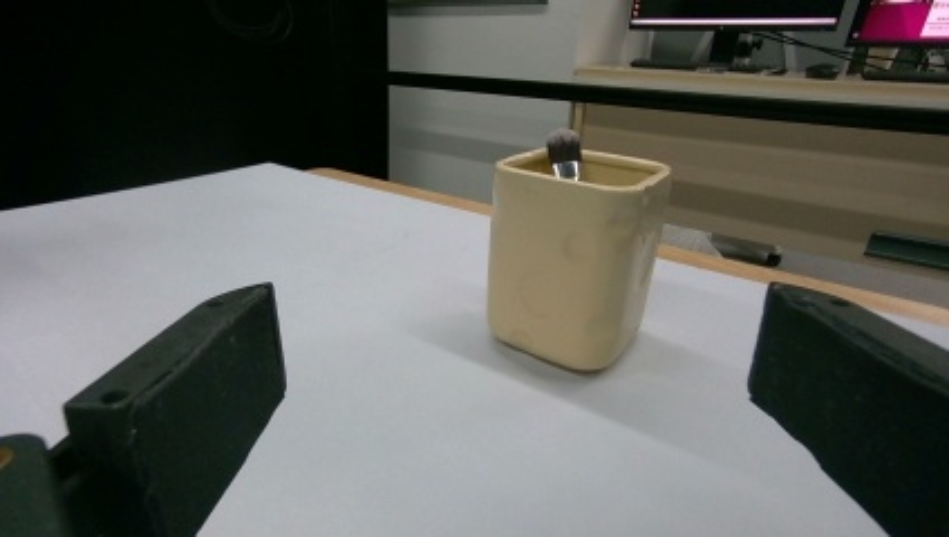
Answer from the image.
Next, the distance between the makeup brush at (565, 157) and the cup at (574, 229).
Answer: The distance separating the makeup brush at (565, 157) and the cup at (574, 229) is roughly 3.1 in.
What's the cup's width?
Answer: The cup is roughly 3.5 in across.
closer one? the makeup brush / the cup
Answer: Between the makeup brush and the cup, the one that comes first in depth is the cup.
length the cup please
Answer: The object referred to as the cup is roughly 5.2 in long.
